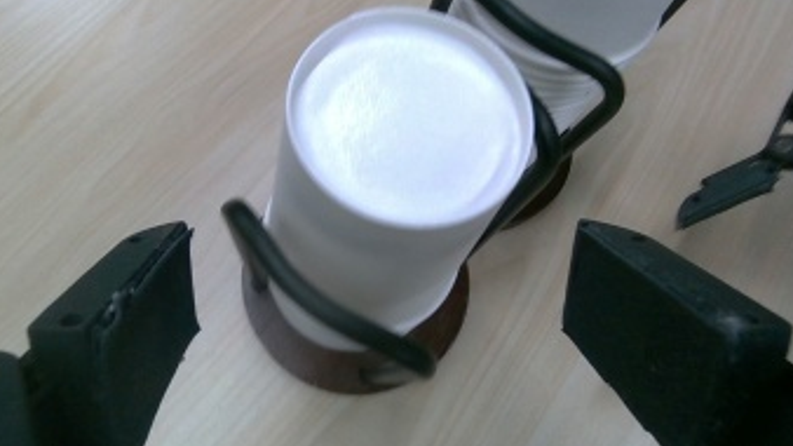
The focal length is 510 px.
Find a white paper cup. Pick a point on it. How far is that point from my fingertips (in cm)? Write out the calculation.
Where the fingertips would meet: at (374, 252), depth ≈ 11.4 cm
White paper cup: at (409, 130), depth ≈ 11.6 cm
Ahead = object depth - fingertip depth = 11.6 - 11.4 = 0.2 cm
Right of the fingertips ≈ 0.8 cm
Down from the fingertips ≈ -2.8 cm
Distance = √(ahead² + right² + down²) = √(0.2² + 0.8² + (-2.8)²) = 2.9 cm
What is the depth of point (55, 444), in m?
0.067
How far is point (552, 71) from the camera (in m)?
0.171
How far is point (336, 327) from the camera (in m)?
0.118
